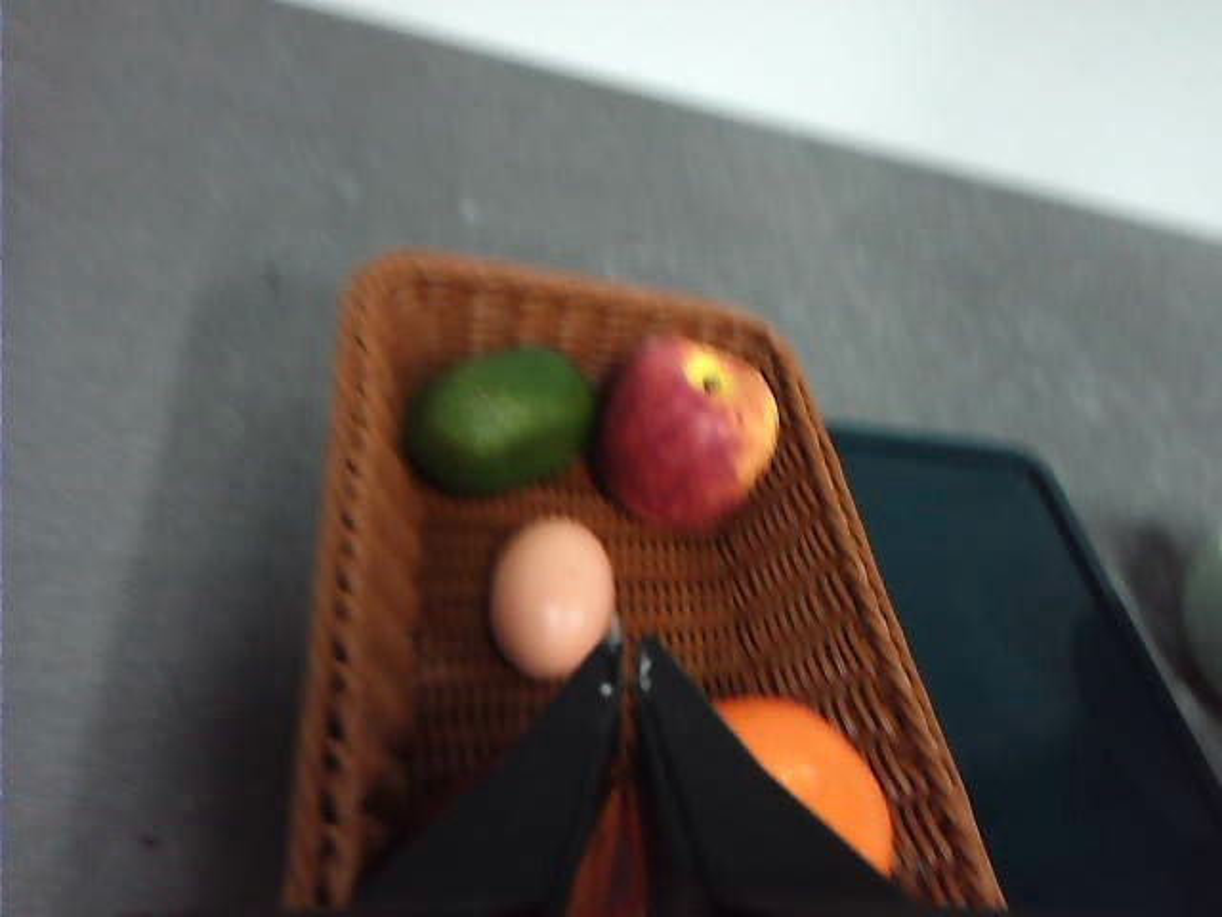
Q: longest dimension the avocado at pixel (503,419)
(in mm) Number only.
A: 75
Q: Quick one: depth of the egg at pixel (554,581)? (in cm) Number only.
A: 29.4
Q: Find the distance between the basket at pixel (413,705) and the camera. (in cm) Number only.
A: 28.7
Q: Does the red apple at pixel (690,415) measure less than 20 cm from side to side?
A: yes
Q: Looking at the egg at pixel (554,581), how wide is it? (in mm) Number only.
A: 42
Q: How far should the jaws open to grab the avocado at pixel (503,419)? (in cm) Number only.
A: 5.0
